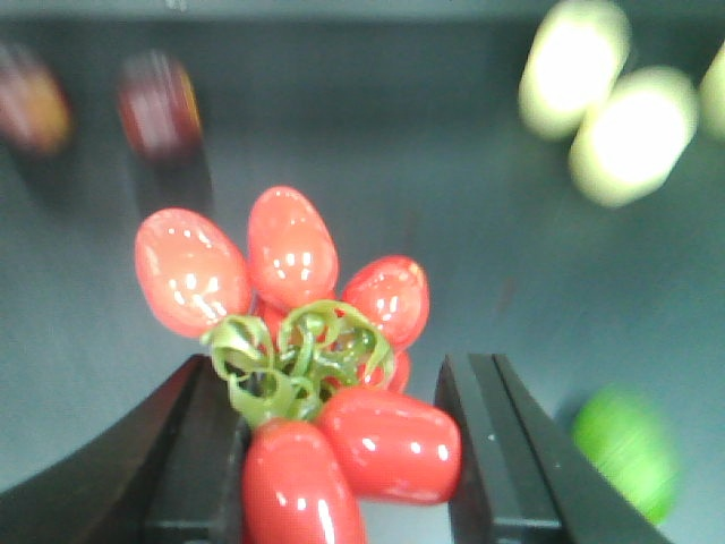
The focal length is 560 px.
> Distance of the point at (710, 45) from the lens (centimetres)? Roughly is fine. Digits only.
64
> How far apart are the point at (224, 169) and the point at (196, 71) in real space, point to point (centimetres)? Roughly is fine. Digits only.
12
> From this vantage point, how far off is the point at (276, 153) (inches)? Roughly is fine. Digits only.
21
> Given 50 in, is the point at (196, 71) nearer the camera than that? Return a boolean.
True
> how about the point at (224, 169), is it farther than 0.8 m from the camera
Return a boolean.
False
